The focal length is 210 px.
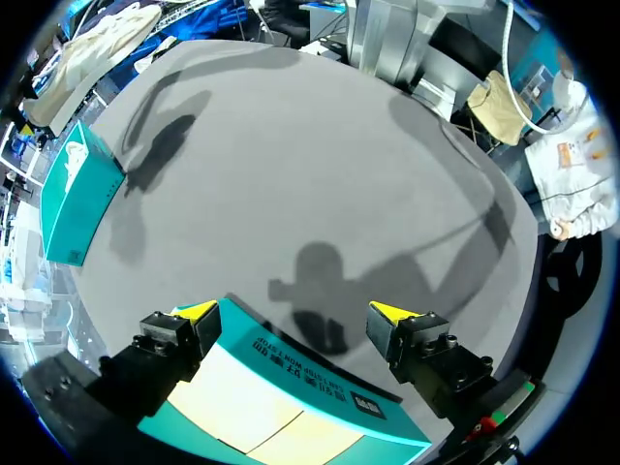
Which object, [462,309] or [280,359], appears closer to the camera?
[280,359]

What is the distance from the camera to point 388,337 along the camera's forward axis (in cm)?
7.8

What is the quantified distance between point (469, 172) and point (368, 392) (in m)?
0.494

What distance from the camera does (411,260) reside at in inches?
12.07

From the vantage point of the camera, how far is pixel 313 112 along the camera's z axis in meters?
0.376

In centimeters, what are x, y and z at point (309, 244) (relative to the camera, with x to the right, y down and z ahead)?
(0.9, 1.9, 31.6)

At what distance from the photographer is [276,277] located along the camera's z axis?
305 mm

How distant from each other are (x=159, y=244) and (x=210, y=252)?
12.0 centimetres

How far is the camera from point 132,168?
363 mm

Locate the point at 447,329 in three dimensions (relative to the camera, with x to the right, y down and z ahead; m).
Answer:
(0.059, 0.040, 0.062)

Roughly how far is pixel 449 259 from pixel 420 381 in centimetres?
34.0

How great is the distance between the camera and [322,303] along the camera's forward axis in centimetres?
29.5

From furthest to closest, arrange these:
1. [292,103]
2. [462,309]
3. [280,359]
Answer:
[292,103], [462,309], [280,359]

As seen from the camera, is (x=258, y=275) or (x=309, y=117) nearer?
(x=258, y=275)

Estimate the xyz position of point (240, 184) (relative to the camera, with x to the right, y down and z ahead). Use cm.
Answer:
(-11.0, -8.3, 34.1)

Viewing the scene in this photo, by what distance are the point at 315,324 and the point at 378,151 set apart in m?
0.324

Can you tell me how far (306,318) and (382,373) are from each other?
0.168 meters

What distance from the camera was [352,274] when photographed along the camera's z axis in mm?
304

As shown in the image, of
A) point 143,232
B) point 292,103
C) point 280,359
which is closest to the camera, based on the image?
point 280,359

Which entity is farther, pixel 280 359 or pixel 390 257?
pixel 390 257

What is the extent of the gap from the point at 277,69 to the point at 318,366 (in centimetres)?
66.2

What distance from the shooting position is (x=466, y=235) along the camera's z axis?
31.2 cm

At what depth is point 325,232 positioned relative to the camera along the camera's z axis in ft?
1.050
